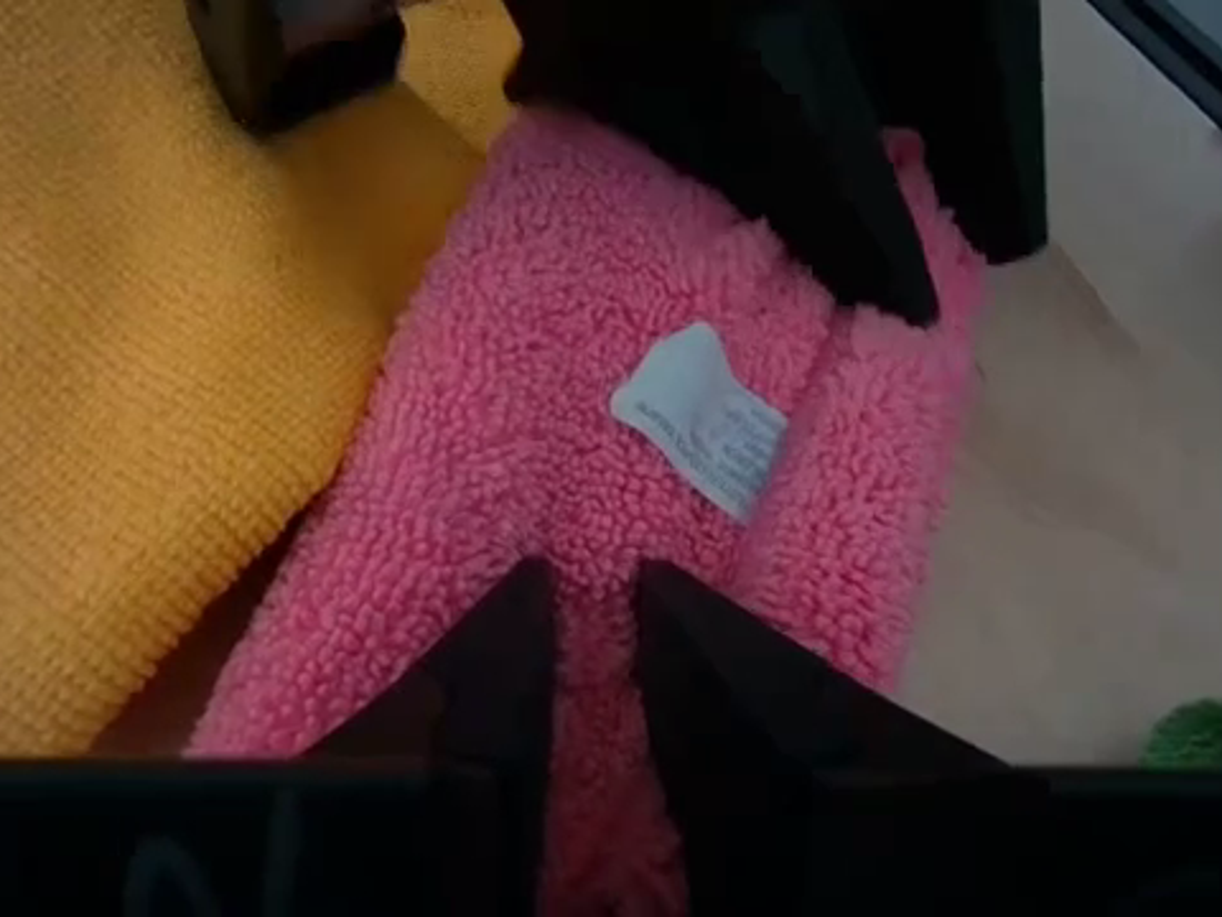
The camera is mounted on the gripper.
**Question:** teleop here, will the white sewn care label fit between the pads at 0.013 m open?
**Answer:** no

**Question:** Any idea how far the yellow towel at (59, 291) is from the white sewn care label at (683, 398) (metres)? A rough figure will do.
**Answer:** approximately 0.08 m

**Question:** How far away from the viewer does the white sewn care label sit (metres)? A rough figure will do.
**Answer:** approximately 0.12 m

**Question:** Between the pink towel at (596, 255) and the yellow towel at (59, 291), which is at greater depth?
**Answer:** the pink towel

